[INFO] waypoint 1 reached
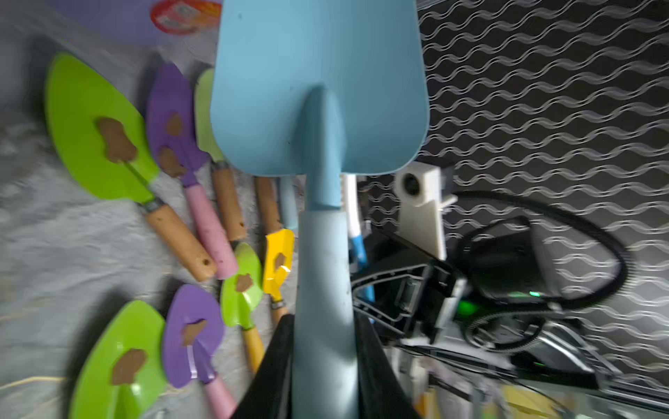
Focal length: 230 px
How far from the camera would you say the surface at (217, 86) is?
9.4 centimeters.

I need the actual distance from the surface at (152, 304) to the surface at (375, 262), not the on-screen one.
21.5 centimeters.

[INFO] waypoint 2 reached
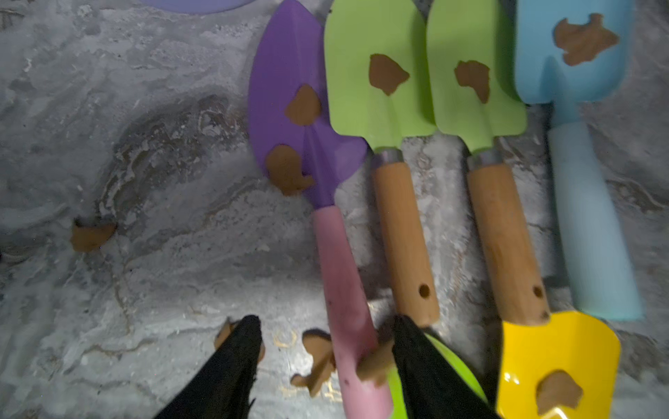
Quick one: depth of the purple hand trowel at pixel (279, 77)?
14.0 centimeters.

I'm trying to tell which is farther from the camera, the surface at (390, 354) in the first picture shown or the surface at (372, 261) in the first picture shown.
The surface at (390, 354) in the first picture shown.

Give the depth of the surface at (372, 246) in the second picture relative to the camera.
14.9 centimeters.

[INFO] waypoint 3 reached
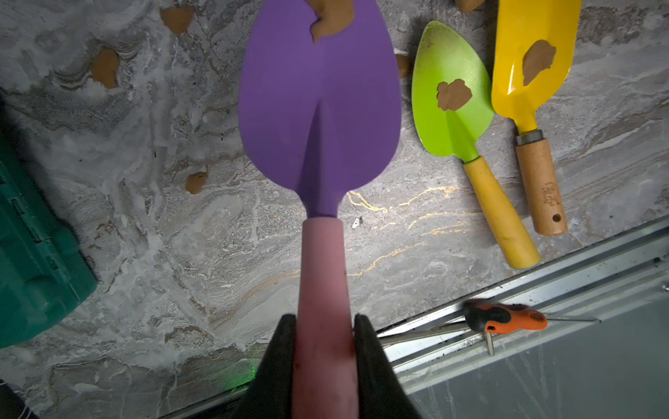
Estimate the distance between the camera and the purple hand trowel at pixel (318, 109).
10.7 centimeters.

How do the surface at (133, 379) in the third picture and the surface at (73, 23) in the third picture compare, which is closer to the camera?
The surface at (73, 23) in the third picture.

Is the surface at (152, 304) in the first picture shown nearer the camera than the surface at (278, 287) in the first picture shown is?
Yep.

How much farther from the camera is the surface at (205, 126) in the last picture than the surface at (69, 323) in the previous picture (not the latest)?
6.3 centimeters.

